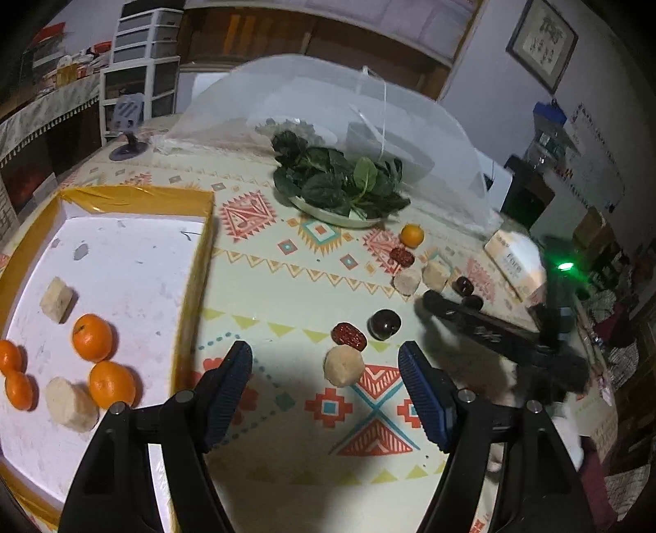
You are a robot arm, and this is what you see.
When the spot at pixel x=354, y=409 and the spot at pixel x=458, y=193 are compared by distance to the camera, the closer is the spot at pixel x=354, y=409.
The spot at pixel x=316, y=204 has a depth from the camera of 11.8 inches.
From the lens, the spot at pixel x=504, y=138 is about 44.6 inches away.
